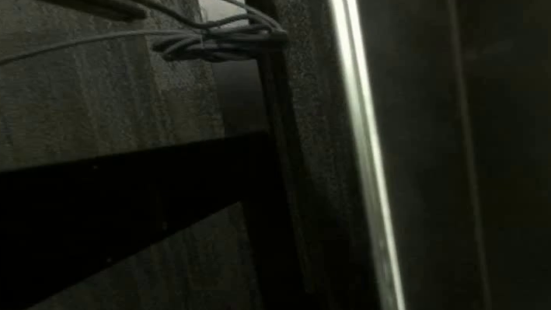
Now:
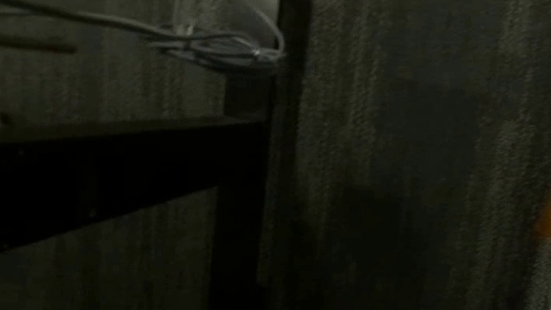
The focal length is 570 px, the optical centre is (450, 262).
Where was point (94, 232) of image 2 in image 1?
[133, 296]
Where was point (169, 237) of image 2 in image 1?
[207, 277]
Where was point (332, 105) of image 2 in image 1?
[324, 97]
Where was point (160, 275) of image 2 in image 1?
out of view
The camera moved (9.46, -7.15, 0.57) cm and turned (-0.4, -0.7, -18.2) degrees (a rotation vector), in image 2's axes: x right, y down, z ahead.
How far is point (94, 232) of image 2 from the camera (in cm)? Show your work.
In image 1: (133, 296)
Lens distortion: small
With the camera's turn undone = (133, 296) rotated by (0.4, 0.7, 18.2) degrees = (148, 193)
Parallax in x = 148 - 94 = 54 px
Pixels from centre = 148 - 450 = -302 px
Depth = (focal length * move right - pixels from centre * move ahead) / parallax = (570 * 9.46 - (-302) * 0.57) / 54 = (5392.2 - (-172.14)) / 54 = 5564.34 / 54 = 103.0 cm
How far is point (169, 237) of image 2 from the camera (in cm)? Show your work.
In image 1: (207, 277)
Lens distortion: small
With the camera's turn undone = (207, 277) rotated by (0.4, 0.7, 18.2) degrees = (223, 198)
Parallax in x = 223 - 169 = 54 px
Pixels from centre = 223 - 450 = -227 px
Depth = (focal length * move right - pixels from centre * move ahead) / parallax = (570 * 9.46 - (-227) * 0.57) / 54 = (5392.2 - (-129.39)) / 54 = 5521.59 / 54 = 102.3 cm
